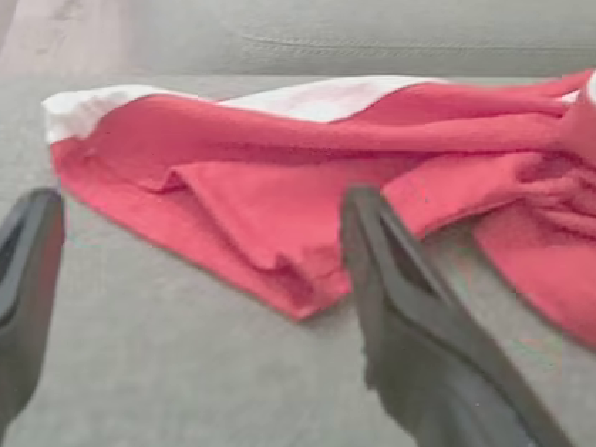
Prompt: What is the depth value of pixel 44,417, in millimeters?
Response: 181 millimeters

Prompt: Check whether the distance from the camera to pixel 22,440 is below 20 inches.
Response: yes

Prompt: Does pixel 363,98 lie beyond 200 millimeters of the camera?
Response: yes

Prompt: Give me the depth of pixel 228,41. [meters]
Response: 0.560 meters

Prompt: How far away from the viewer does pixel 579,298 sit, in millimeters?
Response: 229 millimeters

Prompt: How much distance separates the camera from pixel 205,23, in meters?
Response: 0.588 meters

